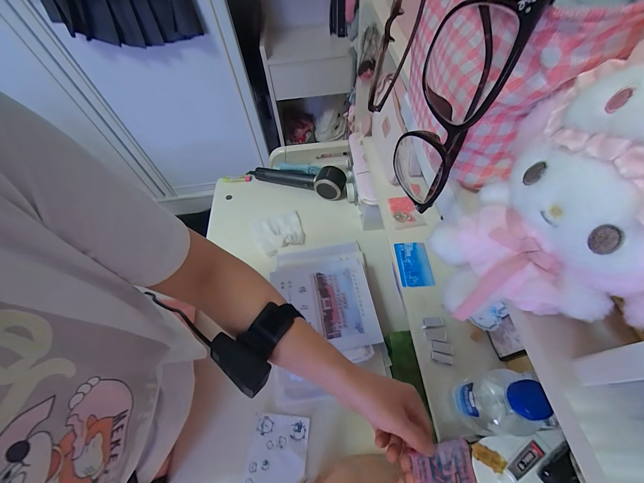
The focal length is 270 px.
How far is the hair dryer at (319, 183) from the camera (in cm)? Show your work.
Endpoints: (250, 171), (342, 197)
Actual size ≈ 27.6 cm
Size in the image = √((342 - 250)² + (197 - 171)²) = 96 px
Distance from the camera = focal length · actual size / size in the image = 270 · 27.6 / 96 = 77.6 cm
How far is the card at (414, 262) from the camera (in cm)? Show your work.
Endpoints: (409, 242), (418, 287)
Actual size ≈ 8.0 cm
Size in the image = √((418 - 409)² + (287 - 242)²) = 46 px
Distance from the camera = focal length · actual size / size in the image = 270 · 8.0 / 46 = 47.0 cm
